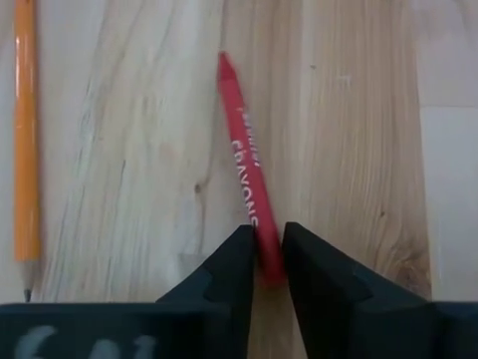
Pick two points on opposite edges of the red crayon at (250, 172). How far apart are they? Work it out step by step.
Real span ~ 7.7 cm
Edges: (222, 51), (277, 285)
Apparent span = sqrt((277 - 222)**2 + (285 - 51)**2) = 240 px
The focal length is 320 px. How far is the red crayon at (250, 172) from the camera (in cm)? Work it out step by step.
Depth = focal length * real span / apparent span = 320 * 7.7 / 240 = 10.3 cm
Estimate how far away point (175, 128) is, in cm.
10.7
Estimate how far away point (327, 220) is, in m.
0.097
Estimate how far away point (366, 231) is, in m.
0.096
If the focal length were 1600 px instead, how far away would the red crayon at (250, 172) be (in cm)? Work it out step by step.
Depth = focal length * real span / apparent span = 1600 * 7.7 / 240 = 51.3 cm
